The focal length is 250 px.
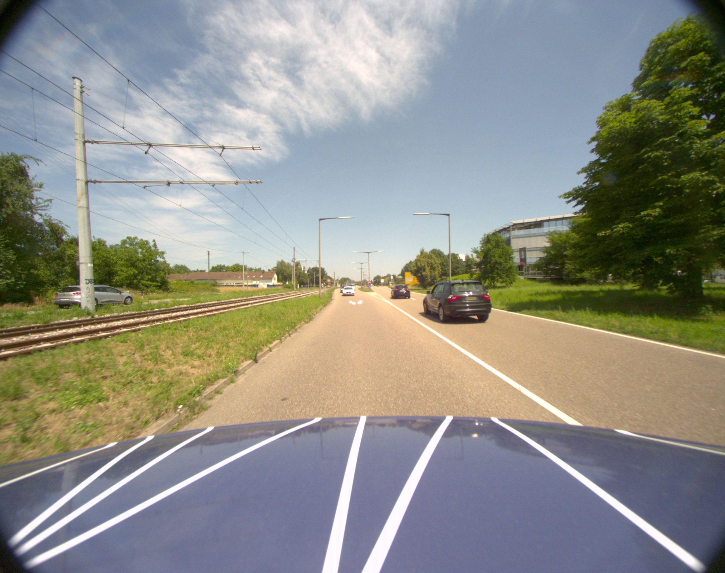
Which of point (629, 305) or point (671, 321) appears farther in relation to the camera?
point (629, 305)

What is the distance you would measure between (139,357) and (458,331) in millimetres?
7994

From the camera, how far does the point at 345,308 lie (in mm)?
19440

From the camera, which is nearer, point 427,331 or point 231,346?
point 231,346

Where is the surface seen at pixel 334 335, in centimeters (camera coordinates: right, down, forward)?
(-102, 161, 894)

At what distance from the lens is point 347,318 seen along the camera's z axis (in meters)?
13.4

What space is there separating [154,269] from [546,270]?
66.7 meters

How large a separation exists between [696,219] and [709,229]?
166cm

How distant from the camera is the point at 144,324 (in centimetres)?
941

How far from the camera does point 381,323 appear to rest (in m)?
11.1

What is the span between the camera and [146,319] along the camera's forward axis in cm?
1053

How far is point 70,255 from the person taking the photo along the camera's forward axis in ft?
55.0

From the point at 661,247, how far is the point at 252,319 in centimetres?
1480

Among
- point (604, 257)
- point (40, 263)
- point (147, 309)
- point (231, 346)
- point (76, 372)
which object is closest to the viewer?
point (76, 372)

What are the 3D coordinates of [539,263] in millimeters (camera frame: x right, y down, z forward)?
(34015, -4912, 49336)

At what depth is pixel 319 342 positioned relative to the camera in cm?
785

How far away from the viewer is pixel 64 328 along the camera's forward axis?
897 cm

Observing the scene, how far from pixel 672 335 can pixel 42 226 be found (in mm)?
30838

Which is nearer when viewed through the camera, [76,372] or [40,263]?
[76,372]

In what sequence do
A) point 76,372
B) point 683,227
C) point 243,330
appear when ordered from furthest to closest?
point 683,227, point 243,330, point 76,372

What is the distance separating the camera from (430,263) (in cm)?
5964

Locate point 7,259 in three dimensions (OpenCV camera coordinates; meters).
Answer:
(-19.06, -1.61, 13.63)

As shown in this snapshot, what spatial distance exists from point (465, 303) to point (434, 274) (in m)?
52.4
